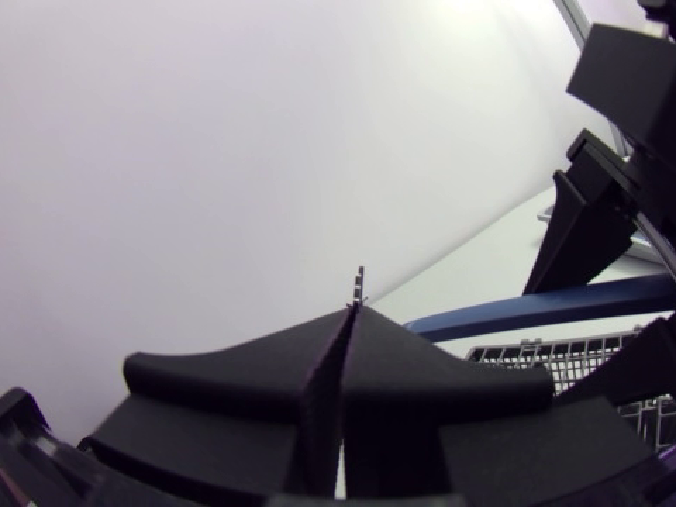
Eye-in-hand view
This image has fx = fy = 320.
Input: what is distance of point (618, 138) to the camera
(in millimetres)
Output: About 630mm.
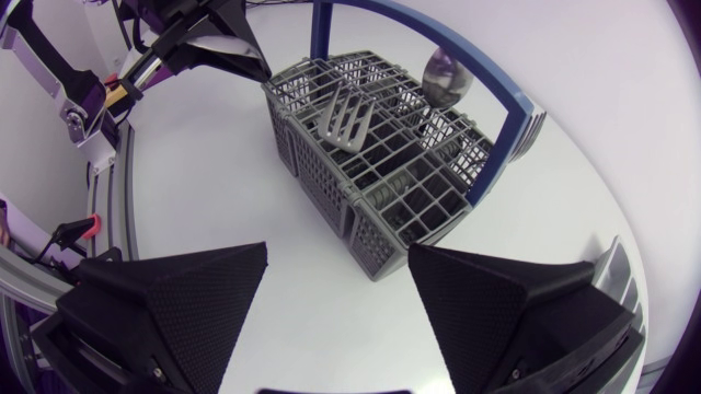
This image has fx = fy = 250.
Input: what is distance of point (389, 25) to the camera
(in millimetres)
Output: About 639mm.
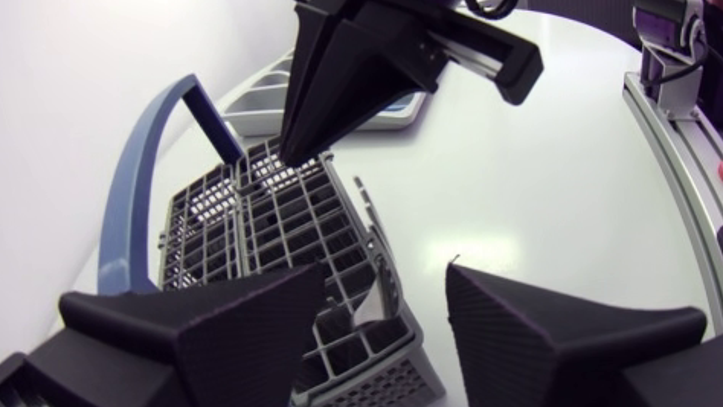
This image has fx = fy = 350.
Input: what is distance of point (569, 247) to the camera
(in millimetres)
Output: About 258mm.
